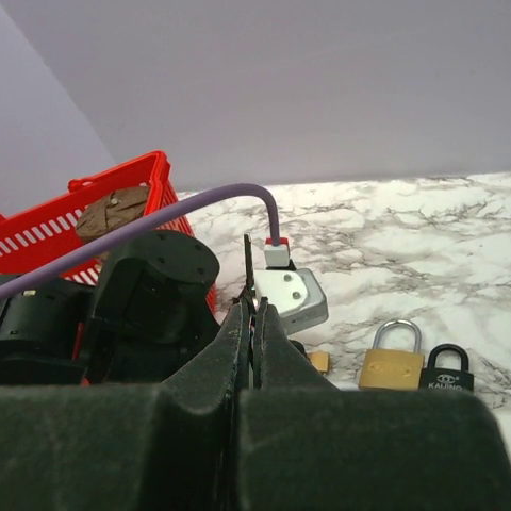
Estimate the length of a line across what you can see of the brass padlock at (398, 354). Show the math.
Physical size ~ 6.1 cm
Edges: (366, 354), (421, 354)
Apparent size = 421 - 366 = 55 px
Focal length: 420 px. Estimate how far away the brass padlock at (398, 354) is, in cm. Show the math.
Distance = focal length * physical size / apparent size = 420 * 6.1 / 55 = 46.6 cm
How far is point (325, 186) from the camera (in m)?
0.81
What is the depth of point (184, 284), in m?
0.27
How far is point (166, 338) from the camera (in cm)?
29.0
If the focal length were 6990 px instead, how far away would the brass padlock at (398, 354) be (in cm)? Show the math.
Distance = focal length * physical size / apparent size = 6990 * 6.1 / 55 = 775.3 cm
